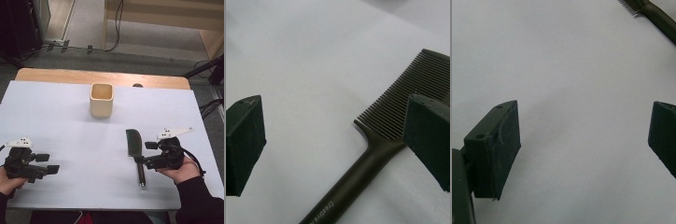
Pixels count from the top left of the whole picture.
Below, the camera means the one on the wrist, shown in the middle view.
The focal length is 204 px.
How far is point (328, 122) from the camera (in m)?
0.193
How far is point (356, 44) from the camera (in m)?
0.228
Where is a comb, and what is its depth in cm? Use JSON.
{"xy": [384, 140], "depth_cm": 16.3}
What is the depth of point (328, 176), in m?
0.170
